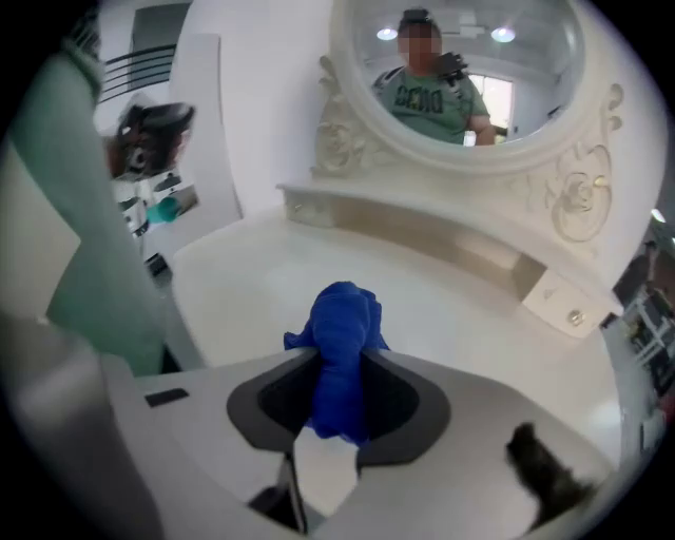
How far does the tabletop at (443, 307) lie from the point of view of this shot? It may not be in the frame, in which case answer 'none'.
Maybe 173 mm.
